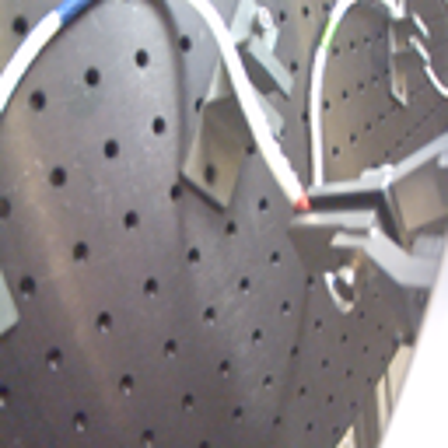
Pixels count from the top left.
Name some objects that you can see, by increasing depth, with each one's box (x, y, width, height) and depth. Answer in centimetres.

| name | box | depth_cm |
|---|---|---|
| white cable | [0, 10, 63, 106] | 12.3 |
| gray metal bracket | [182, 0, 112, 210] | 17.6 |
| white cable | [308, 0, 49, 186] | 22.2 |
| gray metal bracket | [388, 14, 42, 91] | 29.4 |

